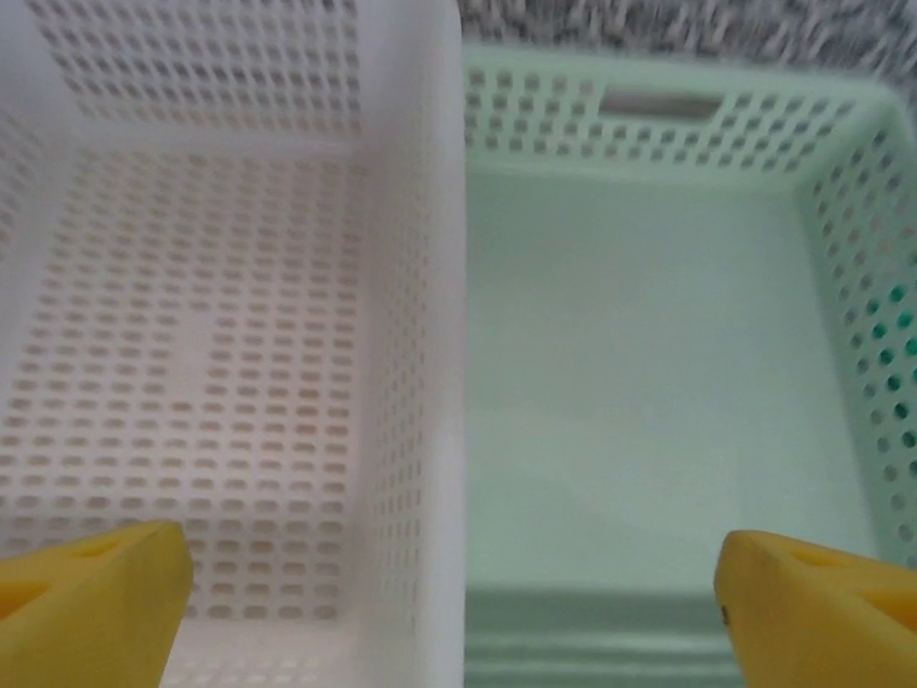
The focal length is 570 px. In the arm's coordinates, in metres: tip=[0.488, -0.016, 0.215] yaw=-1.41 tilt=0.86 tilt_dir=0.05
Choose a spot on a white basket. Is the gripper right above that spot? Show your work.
White basket: pixel (215, 359)
Where the gripper would land: (415, 568)
Offset right in the picture ≈ -0.103 m
Offset up in the picture ≈ 0.106 m
Picture right, in the arm's axes = (cos(yaw), sin(yaw)) = (cos(-1.41), sin(-1.41)) = (0.160, -0.987)
Picture up, in the arm's axes = (-sin(yaw), cos(yaw)) = (0.987, 0.160)
Move = offset right × picture right + offset up × picture up = -0.103 × (0.160, -0.987) + 0.106 × (0.987, 0.160) = (0.088, 0.119) m
Goal = tip + move = (0.488, -0.016) + (0.088, 0.119) = (0.576, 0.103) m
Length of the move = √(0.088² + 0.119²) = 0.148 m
Lined up (within 0.02 m)? 0.148 ≥ 0.02, so no
